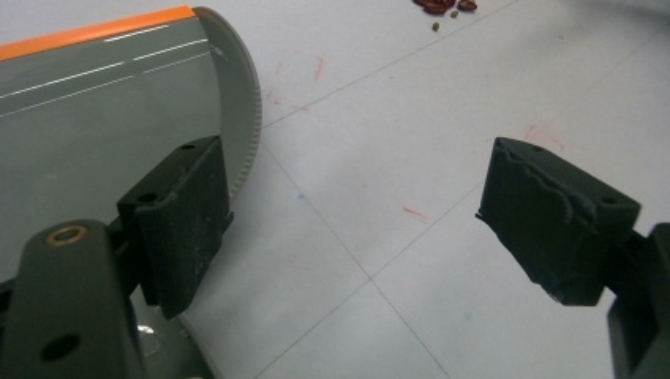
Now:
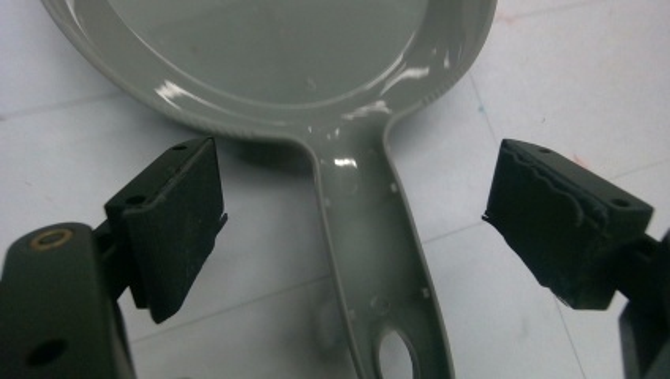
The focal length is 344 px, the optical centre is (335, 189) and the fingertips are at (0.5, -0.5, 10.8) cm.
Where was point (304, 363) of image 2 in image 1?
out of view
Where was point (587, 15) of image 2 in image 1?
[371, 84]
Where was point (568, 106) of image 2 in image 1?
[382, 165]
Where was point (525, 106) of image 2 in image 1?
[343, 179]
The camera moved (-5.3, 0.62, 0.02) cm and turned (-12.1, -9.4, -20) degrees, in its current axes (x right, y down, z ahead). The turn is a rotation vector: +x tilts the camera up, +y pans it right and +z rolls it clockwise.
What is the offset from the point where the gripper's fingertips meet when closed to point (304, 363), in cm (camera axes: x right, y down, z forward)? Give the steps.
In image 1: out of view, so can't triangulate
Depth by eye ≈ 12.8 cm
Right of the camera = (x - centre x) × depth / focal length = (304 - 335) × 12.8 / 344 = -1.2 cm
Down from the camera = (y - centre y) × depth / focal length = (363 - 189) × 12.8 / 344 = 6.5 cm
Offset = (right, down, depth) - fingertips = (-1.2, 6.5, 12.8) - (0.5, -0.5, 10.8) = (-1.7, 7.0, 2.0) cm
Is that point where the fingertips would close? no
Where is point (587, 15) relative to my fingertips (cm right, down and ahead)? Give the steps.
In image 1: (371, 84)
Lens distortion: small
With the camera's turn undone = (371, 84) rotated by (12.1, 9.4, 20) degrees = (487, 25)
Shift in x = 487 - 587 = -100 px
Pixels from centre = 487 - 335 = 152 px
Depth = (focal length × move right - pixels from centre × move ahead) / shift = (344 × (-5.3) - 152 × 0.02) / (-100) = (-1823.2 - 3.04) / (-100) = -1826.24 / (-100) = 18.3 cm
Right of the camera ≈ 13.6 cm
Down from the camera ≈ -9.5 cm
Offset = (right, down, depth) - fingertips = (13.6, -9.5, 18.3) - (0.5, -0.5, 10.8) = (13.1, -9.0, 7.5) cm
Is that point where the fingertips would close? no
